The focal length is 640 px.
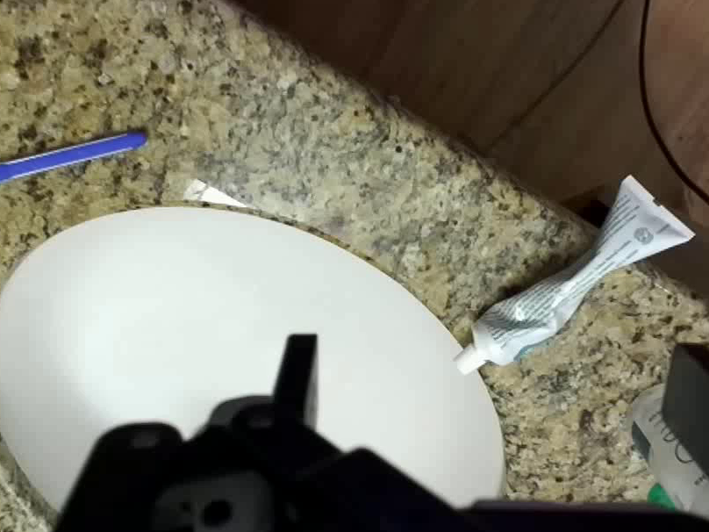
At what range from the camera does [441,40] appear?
1.114 meters

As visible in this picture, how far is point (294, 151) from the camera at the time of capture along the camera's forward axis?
0.409m

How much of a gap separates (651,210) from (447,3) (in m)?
0.843

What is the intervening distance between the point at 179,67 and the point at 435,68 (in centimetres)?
80.0

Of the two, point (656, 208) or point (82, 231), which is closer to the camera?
point (656, 208)

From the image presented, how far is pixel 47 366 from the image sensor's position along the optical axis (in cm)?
48.8

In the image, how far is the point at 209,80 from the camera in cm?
40.2

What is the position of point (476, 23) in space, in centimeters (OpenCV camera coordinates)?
(20.7, -41.2, 110.1)

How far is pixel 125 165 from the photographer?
16.70 inches

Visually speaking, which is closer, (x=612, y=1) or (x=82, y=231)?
(x=82, y=231)

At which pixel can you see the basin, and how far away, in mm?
[213,302], 455 mm

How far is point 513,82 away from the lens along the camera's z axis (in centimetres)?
112.4

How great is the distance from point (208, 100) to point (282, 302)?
141 mm

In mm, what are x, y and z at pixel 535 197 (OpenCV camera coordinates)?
(113, -43, 399)

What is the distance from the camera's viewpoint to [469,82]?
1.130 metres

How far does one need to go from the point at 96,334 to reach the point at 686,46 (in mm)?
1048

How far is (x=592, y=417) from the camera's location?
1.418ft
